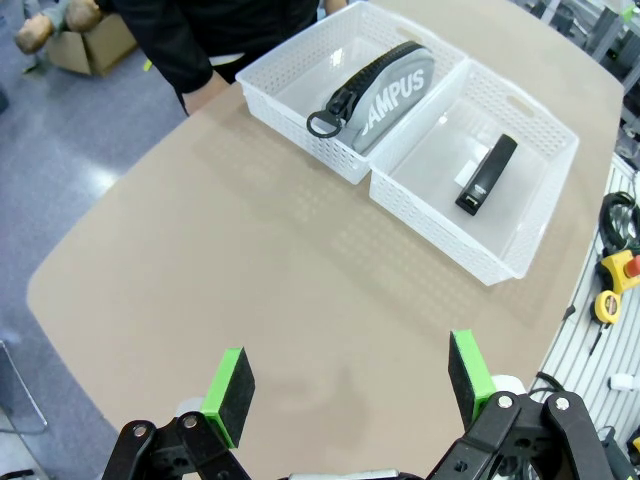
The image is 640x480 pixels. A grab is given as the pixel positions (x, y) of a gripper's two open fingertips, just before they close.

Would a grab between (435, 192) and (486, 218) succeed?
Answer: No

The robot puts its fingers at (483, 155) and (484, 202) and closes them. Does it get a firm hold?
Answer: No

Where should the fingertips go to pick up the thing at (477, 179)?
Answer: [[470, 164], [501, 186]]

